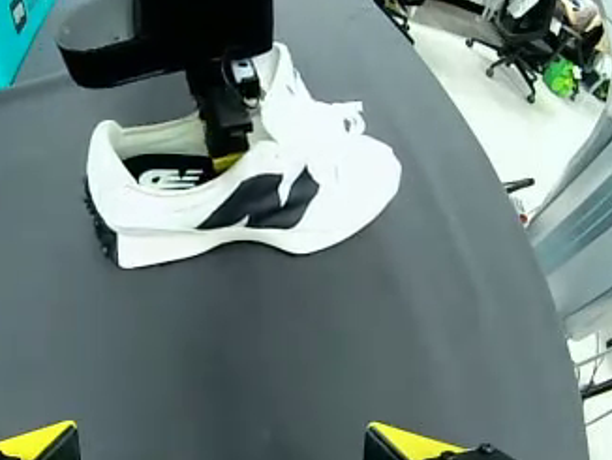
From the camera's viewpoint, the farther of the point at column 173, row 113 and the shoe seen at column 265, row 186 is the point at column 173, row 113.
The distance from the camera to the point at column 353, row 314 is 341 millimetres.
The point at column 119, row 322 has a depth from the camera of 281 millimetres.
